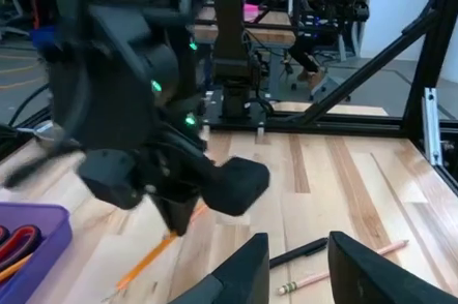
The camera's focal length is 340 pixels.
How far in front of the end effector tip, along its axis, is the black pen (centimetres)? 25.8 cm in the pointing direction.
Do you know how far the fingertips are from the pencil at (x=293, y=285) (centimetres)? Around 25.8 cm, I'd say.
can u tell if the black pen is left or right of gripper Right!
